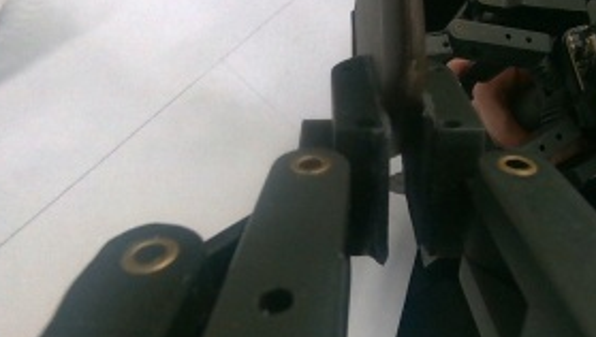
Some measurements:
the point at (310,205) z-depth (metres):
0.07
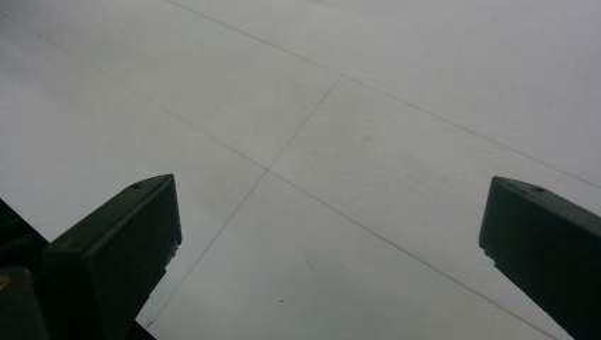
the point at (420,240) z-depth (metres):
0.17
